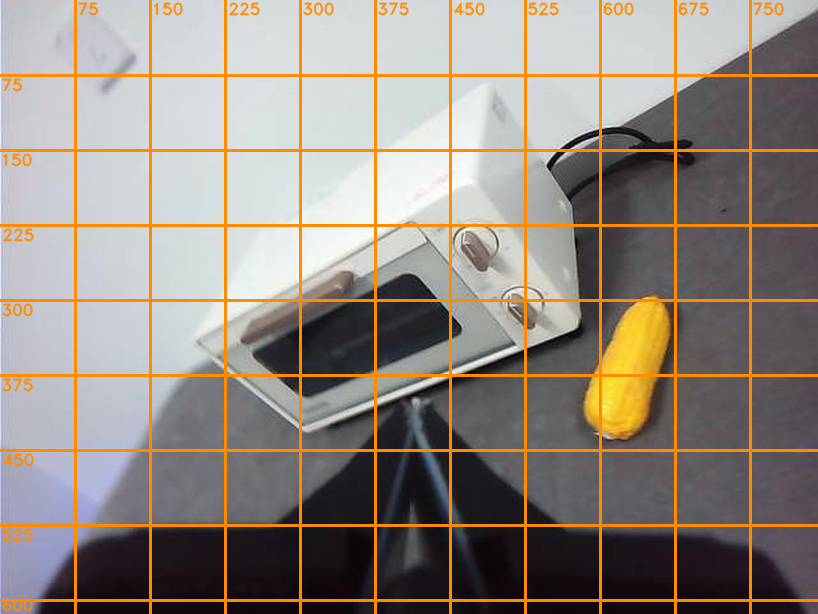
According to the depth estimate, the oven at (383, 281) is 51.5 centimetres from the camera.
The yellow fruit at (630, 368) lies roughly 34.5 centimetres from the fingertips.
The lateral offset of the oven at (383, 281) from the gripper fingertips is 3.0 centimetres to the left.
